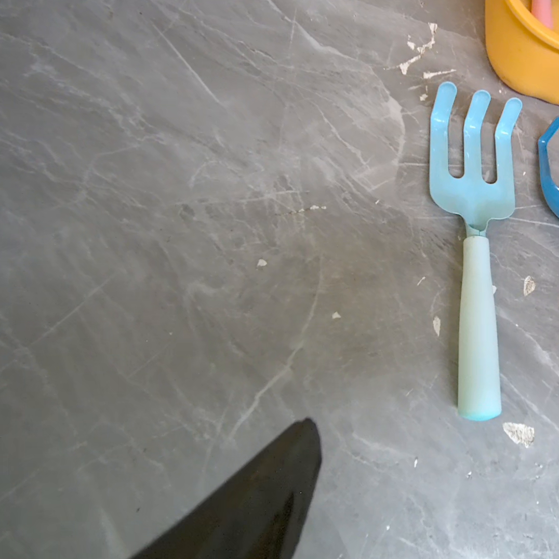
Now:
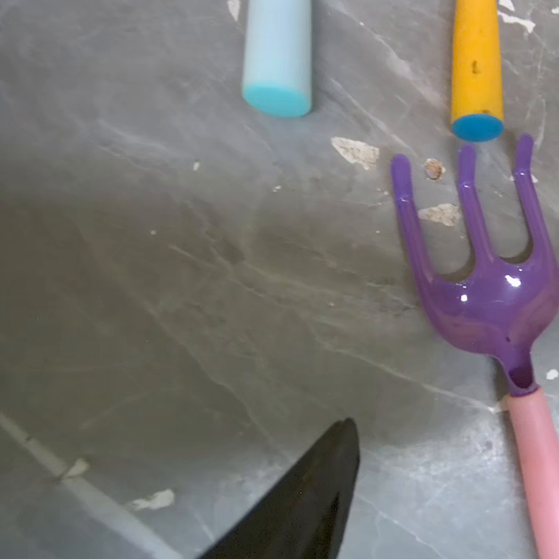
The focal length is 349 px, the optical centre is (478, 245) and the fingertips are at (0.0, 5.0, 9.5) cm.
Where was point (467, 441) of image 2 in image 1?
out of view
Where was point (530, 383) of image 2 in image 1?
out of view
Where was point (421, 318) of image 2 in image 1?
out of view
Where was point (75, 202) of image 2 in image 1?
[338, 508]
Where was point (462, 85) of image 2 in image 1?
out of view
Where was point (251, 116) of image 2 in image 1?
[451, 414]
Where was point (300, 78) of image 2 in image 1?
[498, 398]
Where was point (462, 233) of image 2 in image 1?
out of view
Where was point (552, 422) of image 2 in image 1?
out of view
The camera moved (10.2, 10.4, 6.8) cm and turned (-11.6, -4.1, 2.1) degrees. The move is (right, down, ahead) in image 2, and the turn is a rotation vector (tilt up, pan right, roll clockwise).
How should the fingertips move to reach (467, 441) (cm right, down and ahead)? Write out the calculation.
Same point in image 1: out of view, so can't triangulate
Estimated depth ≈ 16.2 cm
Right of the camera ≈ -0.5 cm
Down from the camera ≈ 8.5 cm
From the fingertips = (right, down, depth) − fingertips = (-0.5, 8.5, 16.2) − (0.0, 5.0, 9.5) = (-0.5, 3.5, 6.7) cm
Is that point where the fingertips would close? no
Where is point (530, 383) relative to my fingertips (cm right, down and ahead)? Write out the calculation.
Same point in image 1: out of view, so can't triangulate
Estimated depth ≈ 16.5 cm
Right of the camera ≈ 2.4 cm
Down from the camera ≈ 6.1 cm
From the fingertips = (right, down, depth) − fingertips = (2.4, 6.1, 16.5) − (0.0, 5.0, 9.5) = (2.4, 1.1, 7.0) cm
Is that point where the fingertips would close? no
